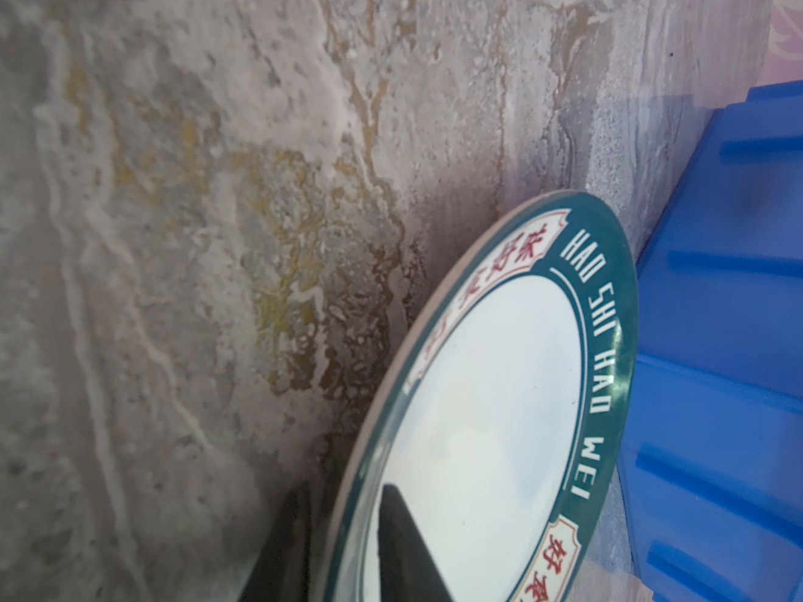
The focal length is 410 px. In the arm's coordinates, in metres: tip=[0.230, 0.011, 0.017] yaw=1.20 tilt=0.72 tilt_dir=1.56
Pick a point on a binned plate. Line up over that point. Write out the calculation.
Binned plate: pixel (493, 425)
Going straight down, the gripper lands at: (322, 490)
Error right in the picture ~ 0.067 m
Error up in the picture ~ -0.007 m, after correcting for the viewing angle (in raw pixels, the point is above the landing spot)
Picture right, in the arm's axes = (cos(yaw), sin(yaw)) = (cos(1.20), sin(1.20)) = (0.362, 0.932)
Picture up, in the arm's axes = (-sin(yaw), cos(yaw)) = (-0.932, 0.362)
Move = error right * picture right + error up * picture up = 0.067 * (0.362, 0.932) + (-0.007) * (-0.932, 0.362) = (0.031, 0.060) m
New position = tip + move = (0.230, 0.011) + (0.031, 0.060) = (0.261, 0.071) m
Distance to move = sqrt(0.031**2 + 0.060**2) = 0.068 m
Lined up before the move (within 0.02 m)? 0.068 >= 0.02, so no
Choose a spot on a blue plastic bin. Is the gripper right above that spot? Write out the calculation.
Blue plastic bin: pixel (777, 428)
Going straight down, the gripper lands at: (322, 490)
Error right in the picture ~ 0.173 m
Error up in the picture ~ -0.022 m, after correcting for the viewing angle (in raw pixels, the point is above the landing spot)
Picture right, in the arm's axes = (cos(yaw), sin(yaw)) = (cos(1.20), sin(1.20)) = (0.362, 0.932)
Picture up, in the arm's axes = (-sin(yaw), cos(yaw)) = (-0.932, 0.362)
Move = error right * picture right + error up * picture up = 0.173 * (0.362, 0.932) + (-0.022) * (-0.932, 0.362) = (0.083, 0.153) m
New position = tip + move = (0.230, 0.011) + (0.083, 0.153) = (0.313, 0.164) m
Distance to move = sqrt(0.083**2 + 0.153**2) = 0.174 m
Lined up (within 0.02 m)? 0.174 >= 0.02, so no
